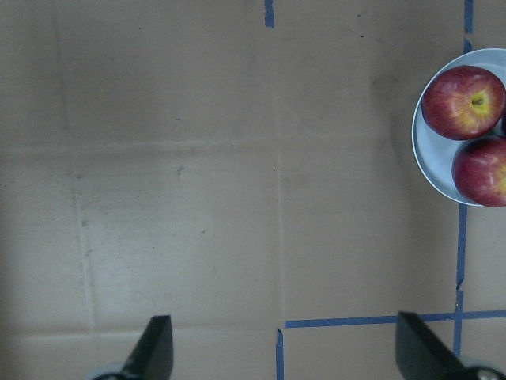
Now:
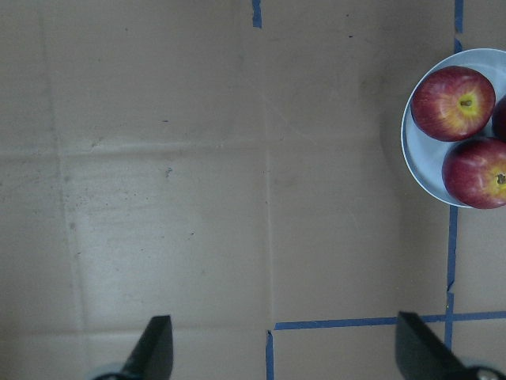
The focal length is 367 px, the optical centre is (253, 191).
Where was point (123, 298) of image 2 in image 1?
[134, 295]
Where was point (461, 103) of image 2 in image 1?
[473, 102]
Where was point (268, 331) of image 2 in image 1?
[278, 329]
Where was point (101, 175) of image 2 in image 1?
[113, 173]
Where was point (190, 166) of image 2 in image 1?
[201, 164]
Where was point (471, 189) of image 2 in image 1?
[482, 187]
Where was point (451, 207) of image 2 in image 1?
[460, 206]
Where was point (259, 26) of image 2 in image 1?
[272, 26]
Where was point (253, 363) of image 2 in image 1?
[263, 361]
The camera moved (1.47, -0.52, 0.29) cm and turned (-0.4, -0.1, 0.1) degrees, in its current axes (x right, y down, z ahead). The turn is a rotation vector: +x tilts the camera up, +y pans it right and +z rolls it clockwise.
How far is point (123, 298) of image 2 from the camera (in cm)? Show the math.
In image 1: (134, 295)
Lens distortion: small
Without the rotation = (134, 295) rotated by (0.4, 0.1, -0.1) degrees = (135, 292)
Shift in x = 135 − 123 = 12 px
Pixels from centre = 135 − 253 = -118 px
Depth = (focal length × move right − pixels from centre × move ahead) / shift = (367 × 1.47 − (-118) × 0.29) / 12 = (539.49 − (-34.22)) / 12 = 573.71 / 12 = 47.8 cm
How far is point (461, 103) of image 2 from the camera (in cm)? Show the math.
In image 1: (473, 102)
Lens distortion: small
Without the rotation = (473, 102) rotated by (0.4, 0.1, -0.1) degrees = (474, 99)
Shift in x = 474 − 461 = 13 px
Pixels from centre = 474 − 253 = 221 px
Depth = (focal length × move right − pixels from centre × move ahead) / shift = (367 × 1.47 − 221 × 0.29) / 13 = (539.49 − 64.09) / 13 = 475.4 / 13 = 36.6 cm
